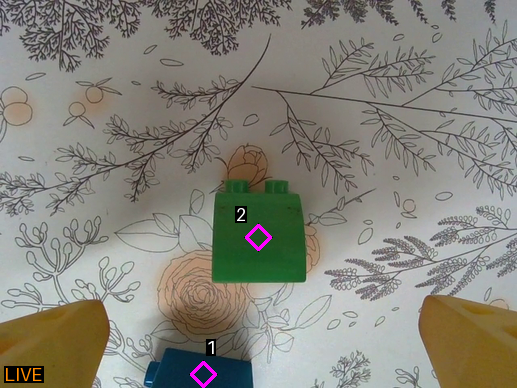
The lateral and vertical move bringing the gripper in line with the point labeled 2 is 0.2cm left and 1.3cm up.
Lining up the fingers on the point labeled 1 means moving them 2.4cm left and 4.6cm down.
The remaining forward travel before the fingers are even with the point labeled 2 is 2.2cm.
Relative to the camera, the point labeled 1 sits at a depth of 12.5cm.
